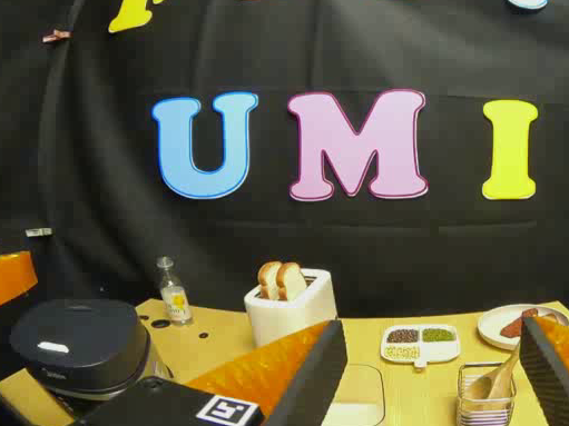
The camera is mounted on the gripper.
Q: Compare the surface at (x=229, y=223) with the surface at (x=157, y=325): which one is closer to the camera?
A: surface at (x=157, y=325)
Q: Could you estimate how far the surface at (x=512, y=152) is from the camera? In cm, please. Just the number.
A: 81.9
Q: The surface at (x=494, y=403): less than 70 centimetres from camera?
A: Yes
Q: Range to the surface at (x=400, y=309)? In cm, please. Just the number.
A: 92.2
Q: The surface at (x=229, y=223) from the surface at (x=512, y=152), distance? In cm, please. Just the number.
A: 83.2
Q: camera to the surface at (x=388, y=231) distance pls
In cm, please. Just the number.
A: 90.1
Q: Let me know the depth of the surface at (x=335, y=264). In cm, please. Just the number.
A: 93.8
